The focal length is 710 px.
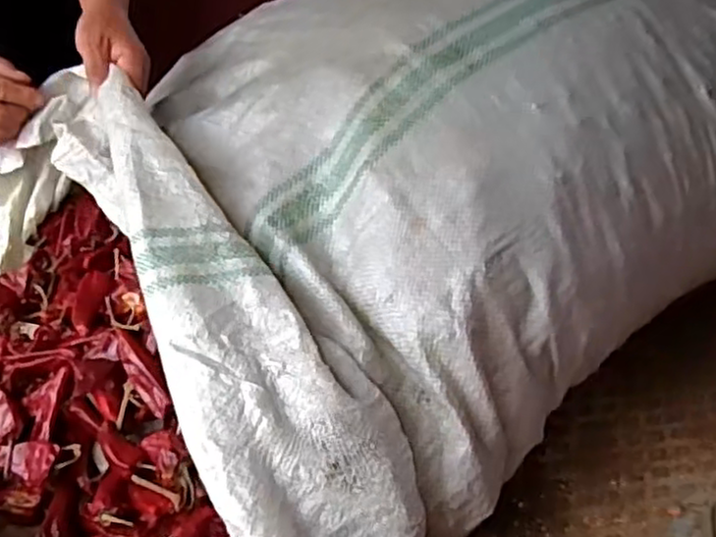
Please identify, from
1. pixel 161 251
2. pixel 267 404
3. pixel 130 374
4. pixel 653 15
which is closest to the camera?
pixel 267 404

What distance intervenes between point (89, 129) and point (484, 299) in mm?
397

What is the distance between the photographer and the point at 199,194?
58.9 cm

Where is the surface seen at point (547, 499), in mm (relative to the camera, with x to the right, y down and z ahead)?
(167, 206, 631)

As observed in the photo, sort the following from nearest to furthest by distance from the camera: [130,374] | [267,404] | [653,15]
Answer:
[267,404]
[130,374]
[653,15]

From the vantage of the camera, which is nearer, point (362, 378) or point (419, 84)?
point (362, 378)

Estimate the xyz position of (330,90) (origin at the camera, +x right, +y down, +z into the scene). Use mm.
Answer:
(-26, -158, 645)

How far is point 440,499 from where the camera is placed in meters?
0.529

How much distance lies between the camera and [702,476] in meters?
0.653

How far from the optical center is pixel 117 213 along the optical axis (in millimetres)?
619

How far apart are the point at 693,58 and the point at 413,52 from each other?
0.264 meters

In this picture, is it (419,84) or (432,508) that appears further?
(419,84)

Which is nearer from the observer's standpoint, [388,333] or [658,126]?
[388,333]

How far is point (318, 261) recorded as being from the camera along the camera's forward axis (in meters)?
0.601

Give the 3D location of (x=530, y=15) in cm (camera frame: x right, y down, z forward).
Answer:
(15.0, -22.2, 65.2)

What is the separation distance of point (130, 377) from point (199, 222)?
15.6 cm

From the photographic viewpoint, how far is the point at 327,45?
2.230 ft

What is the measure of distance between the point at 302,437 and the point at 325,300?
0.116 meters

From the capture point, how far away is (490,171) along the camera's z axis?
22.60 inches

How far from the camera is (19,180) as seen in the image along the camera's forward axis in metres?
0.774

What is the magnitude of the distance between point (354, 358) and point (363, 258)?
0.292 ft

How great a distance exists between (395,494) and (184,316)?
0.198 m

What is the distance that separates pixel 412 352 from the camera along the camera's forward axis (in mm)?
539
